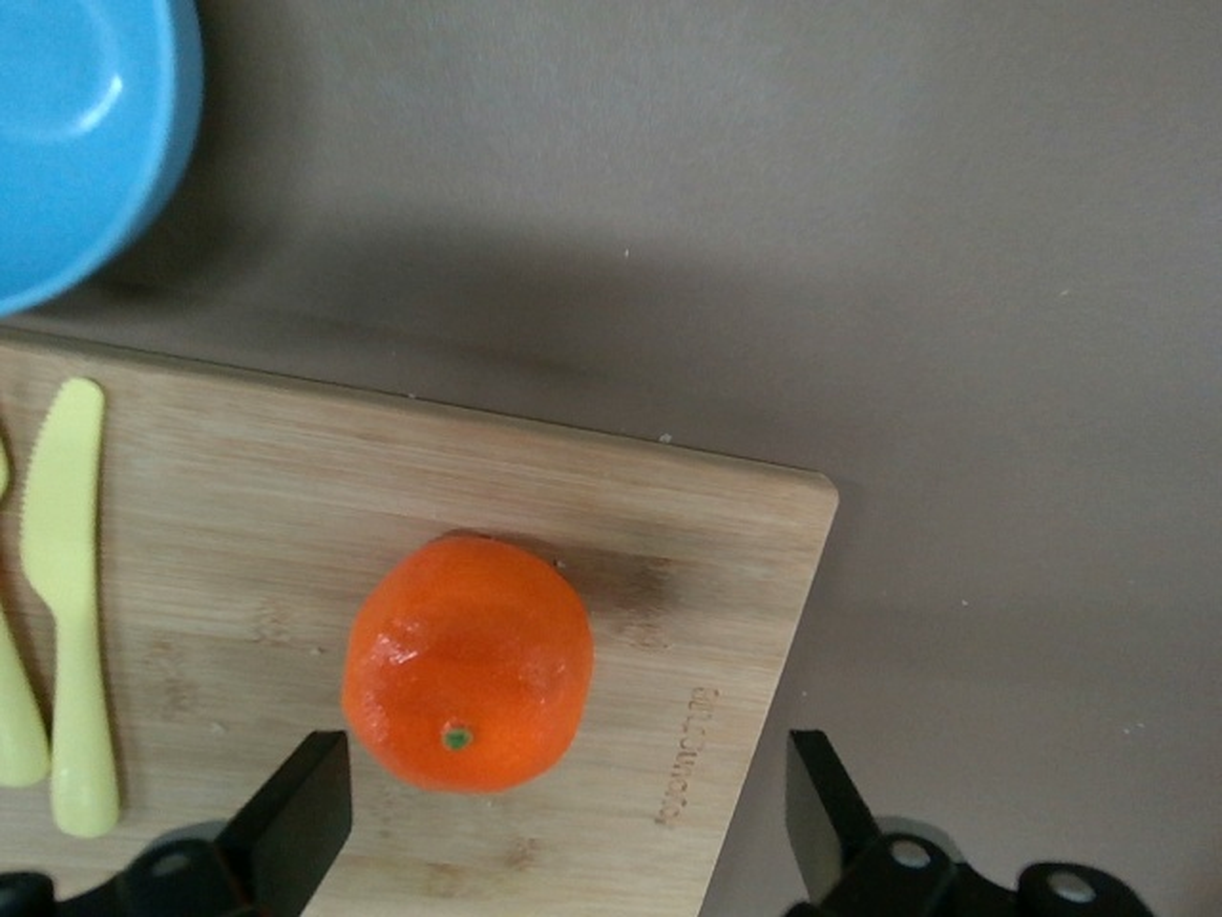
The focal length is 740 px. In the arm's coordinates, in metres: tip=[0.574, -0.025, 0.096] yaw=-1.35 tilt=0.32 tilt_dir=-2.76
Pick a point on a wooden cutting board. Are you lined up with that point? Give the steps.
Wooden cutting board: pixel (264, 497)
Spot straight below the gripper: (570, 619)
Offset right in the picture ≈ -0.096 m
Offset up in the picture ≈ 0.024 m
Picture right, in the arm's axes = (cos(yaw), sin(yaw)) = (cos(-1.35), sin(-1.35)) = (0.219, -0.976)
Picture up, in the arm's axes = (-sin(yaw), cos(yaw)) = (0.976, 0.219)
Move = offset right * picture right + offset up * picture up = -0.096 * (0.219, -0.976) + 0.024 * (0.976, 0.219) = (0.002, 0.099) m
Target = tip + move = (0.574, -0.025) + (0.002, 0.099) = (0.576, 0.074) m
Length of the move = sqrt(0.002^2 + 0.099^2) = 0.099 m
Lined up (within 0.02 m)? 0.099 >= 0.02, so no
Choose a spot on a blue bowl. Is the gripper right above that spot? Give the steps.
Blue bowl: pixel (100, 75)
Spot straight below the gripper: (570, 619)
Offset right in the picture ≈ -0.114 m
Offset up in the picture ≈ 0.142 m
Picture right, in the arm's axes = (cos(yaw), sin(yaw)) = (cos(-1.35), sin(-1.35)) = (0.219, -0.976)
Picture up, in the arm's axes = (-sin(yaw), cos(yaw)) = (0.976, 0.219)
Move = offset right * picture right + offset up * picture up = -0.114 * (0.219, -0.976) + 0.142 * (0.976, 0.219) = (0.114, 0.142) m
Target = tip + move = (0.574, -0.025) + (0.114, 0.142) = (0.688, 0.117) m
Length of the move = sqrt(0.114^2 + 0.142^2) = 0.182 m
Lined up (within 0.02 m)? 0.182 >= 0.02, so no
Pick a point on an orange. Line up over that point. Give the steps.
Orange: pixel (468, 667)
Spot straight below the gripper: (570, 619)
Offset right in the picture ≈ -0.027 m
Offset up in the picture ≈ 0.000 m
Picture right, in the arm's axes = (cos(yaw), sin(yaw)) = (cos(-1.35), sin(-1.35)) = (0.219, -0.976)
Picture up, in the arm's axes = (-sin(yaw), cos(yaw)) = (0.976, 0.219)
Move = offset right * picture right + offset up * picture up = -0.027 * (0.219, -0.976) + 0.000 * (0.976, 0.219) = (-0.006, 0.026) m
Target = tip + move = (0.574, -0.025) + (-0.006, 0.026) = (0.568, 0.001) m
Length of the move = sqrt((-0.006)^2 + 0.026^2) = 0.027 m
Already lined up (within 0.02 m)? 0.027 >= 0.02, so no
